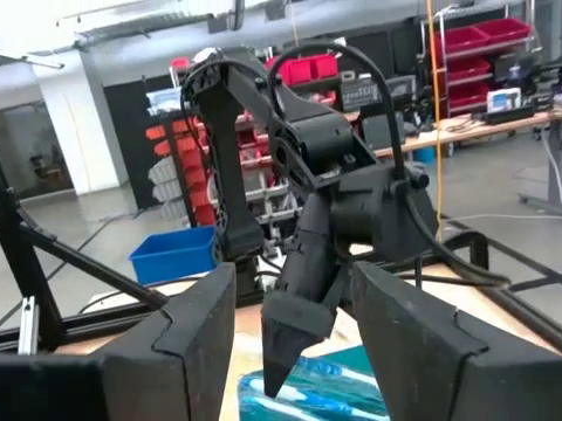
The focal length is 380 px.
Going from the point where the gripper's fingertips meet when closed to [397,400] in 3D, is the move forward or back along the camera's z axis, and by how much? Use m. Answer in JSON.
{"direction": "back", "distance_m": 0.029}

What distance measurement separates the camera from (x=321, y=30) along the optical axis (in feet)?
16.14

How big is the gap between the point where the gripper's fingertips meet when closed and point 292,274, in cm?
24.4

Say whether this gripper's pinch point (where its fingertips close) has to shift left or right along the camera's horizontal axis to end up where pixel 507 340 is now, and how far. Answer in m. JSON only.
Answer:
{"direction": "right", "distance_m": 0.033}

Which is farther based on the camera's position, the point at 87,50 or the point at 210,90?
the point at 87,50

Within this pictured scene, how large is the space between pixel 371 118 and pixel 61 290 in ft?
8.49

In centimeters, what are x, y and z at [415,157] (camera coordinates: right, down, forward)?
(140.5, -56.1, 411.4)

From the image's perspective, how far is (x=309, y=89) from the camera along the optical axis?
2.25 metres

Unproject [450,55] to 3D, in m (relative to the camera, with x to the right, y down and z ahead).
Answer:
(2.005, -1.847, 4.661)

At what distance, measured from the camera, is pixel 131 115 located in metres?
4.44

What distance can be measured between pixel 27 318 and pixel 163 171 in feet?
7.01

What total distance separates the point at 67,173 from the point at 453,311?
18.721 feet

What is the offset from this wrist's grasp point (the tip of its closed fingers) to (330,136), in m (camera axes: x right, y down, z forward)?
(0.043, -0.088, 0.249)

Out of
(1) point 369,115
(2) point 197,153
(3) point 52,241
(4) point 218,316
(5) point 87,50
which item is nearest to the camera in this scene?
(4) point 218,316

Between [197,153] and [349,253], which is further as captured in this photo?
[197,153]

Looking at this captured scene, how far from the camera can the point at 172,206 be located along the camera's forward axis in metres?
2.84

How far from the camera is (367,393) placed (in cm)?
37.8

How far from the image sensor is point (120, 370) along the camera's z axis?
3.8 cm

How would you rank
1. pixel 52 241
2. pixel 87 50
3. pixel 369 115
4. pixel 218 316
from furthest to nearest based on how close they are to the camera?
1. pixel 87 50
2. pixel 369 115
3. pixel 52 241
4. pixel 218 316

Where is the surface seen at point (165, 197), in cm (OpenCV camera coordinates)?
(-84.1, -9.7, 271.4)

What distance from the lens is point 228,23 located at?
497.1cm

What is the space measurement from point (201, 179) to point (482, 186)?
8.699 ft

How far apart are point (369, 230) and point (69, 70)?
5541 millimetres

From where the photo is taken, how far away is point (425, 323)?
69mm

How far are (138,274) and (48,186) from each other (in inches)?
139.09

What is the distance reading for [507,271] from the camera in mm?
2223

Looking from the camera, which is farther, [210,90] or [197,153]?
[197,153]
